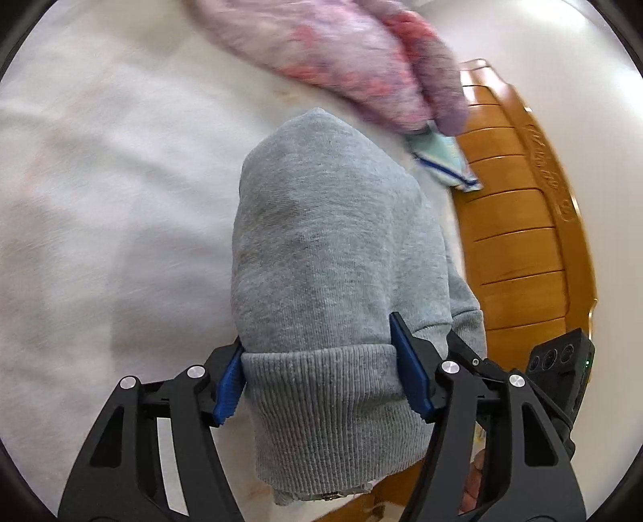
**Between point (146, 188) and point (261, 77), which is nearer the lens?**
point (146, 188)

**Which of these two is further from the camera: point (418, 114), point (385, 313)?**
point (418, 114)

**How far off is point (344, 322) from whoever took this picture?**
8.6 cm

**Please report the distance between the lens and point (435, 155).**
70.8 cm

